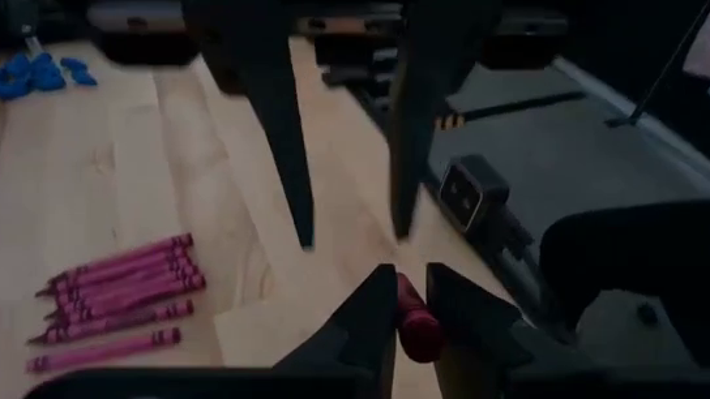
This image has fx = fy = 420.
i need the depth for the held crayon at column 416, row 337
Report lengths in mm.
Roughly 83 mm.
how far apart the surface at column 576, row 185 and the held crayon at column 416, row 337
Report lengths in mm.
Roughly 1860 mm.
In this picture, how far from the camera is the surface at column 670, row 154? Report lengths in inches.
Roughly 75.8 in.
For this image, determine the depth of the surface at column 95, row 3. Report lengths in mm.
Roughly 139 mm.
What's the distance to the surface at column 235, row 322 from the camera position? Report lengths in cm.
Roughly 27.8 cm.
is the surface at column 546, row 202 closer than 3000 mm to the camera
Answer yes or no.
Yes.
